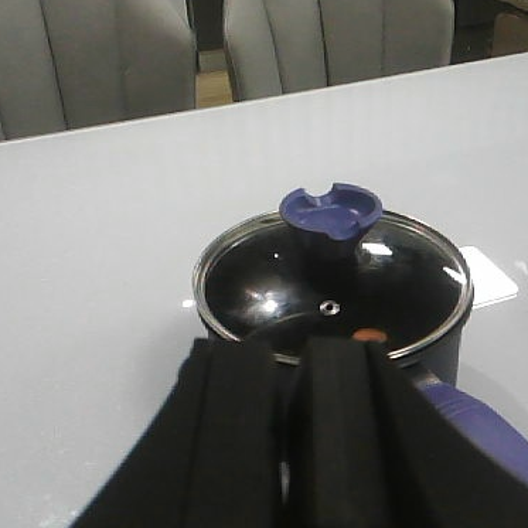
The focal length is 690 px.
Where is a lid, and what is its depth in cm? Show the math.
Location: (398, 290)
Edge pixels: (194, 289), (471, 285)
Apparent span = √((471 - 194)² + (289 - 285)²) = 277 px
Real span ≈ 16.8 cm
Distance = focal length × real span / apparent span = 690 × 16.8 / 277 = 41.8 cm
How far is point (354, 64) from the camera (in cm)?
144.8
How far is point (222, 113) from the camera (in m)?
0.926
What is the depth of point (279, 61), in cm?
138.4
